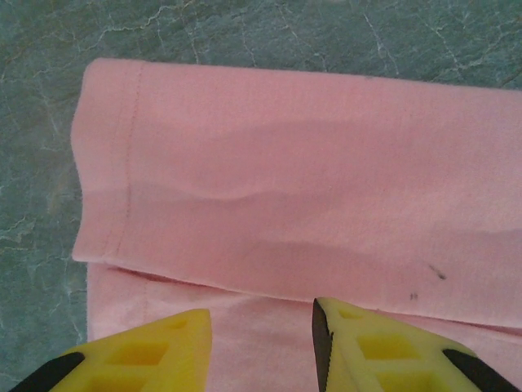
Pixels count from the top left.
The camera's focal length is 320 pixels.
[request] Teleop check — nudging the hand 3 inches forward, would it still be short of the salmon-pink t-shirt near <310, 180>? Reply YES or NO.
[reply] NO
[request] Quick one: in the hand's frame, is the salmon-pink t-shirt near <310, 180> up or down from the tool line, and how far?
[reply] up: 0.9 inches
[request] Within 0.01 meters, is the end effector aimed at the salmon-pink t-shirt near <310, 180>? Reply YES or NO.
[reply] NO
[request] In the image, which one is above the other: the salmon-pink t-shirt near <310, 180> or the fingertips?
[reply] the salmon-pink t-shirt near <310, 180>
